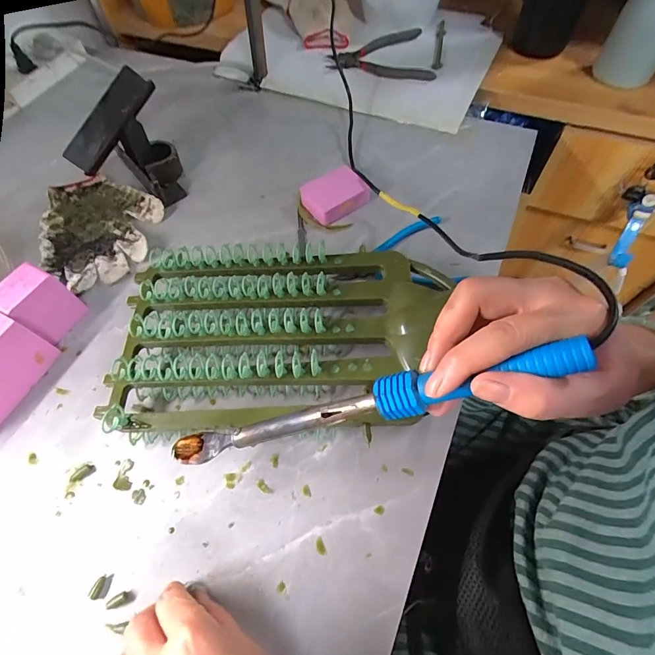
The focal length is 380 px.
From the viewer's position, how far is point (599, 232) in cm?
71.9

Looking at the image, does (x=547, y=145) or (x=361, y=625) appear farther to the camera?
(x=547, y=145)

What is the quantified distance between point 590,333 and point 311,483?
0.797 ft

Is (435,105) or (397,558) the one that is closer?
(397,558)

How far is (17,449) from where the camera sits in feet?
1.199

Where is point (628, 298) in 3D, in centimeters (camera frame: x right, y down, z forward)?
(65.2, -6.3, 83.1)

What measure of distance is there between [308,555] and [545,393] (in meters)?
0.231

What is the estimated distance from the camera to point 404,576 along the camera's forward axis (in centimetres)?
29.7

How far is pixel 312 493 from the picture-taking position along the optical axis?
1.081 feet

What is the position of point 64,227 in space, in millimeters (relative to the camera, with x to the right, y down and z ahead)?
(-339, -129, 494)

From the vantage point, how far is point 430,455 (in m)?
0.335

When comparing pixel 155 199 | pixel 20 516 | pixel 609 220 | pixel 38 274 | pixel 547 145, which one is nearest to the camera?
pixel 20 516

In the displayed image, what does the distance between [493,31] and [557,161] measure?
0.317m

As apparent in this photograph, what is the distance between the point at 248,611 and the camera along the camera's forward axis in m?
0.292

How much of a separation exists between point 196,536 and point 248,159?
0.502 m

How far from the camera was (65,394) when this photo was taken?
0.391 metres

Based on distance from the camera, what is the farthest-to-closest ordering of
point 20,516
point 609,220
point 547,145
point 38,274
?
1. point 609,220
2. point 547,145
3. point 38,274
4. point 20,516

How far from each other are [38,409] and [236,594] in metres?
0.266

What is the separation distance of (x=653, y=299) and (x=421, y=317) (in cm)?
72.9

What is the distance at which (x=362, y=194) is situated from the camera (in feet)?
1.573

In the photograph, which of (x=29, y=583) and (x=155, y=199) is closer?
(x=29, y=583)

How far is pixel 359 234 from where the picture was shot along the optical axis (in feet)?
1.576

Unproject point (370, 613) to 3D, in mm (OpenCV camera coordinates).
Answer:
(32, 216, 289)
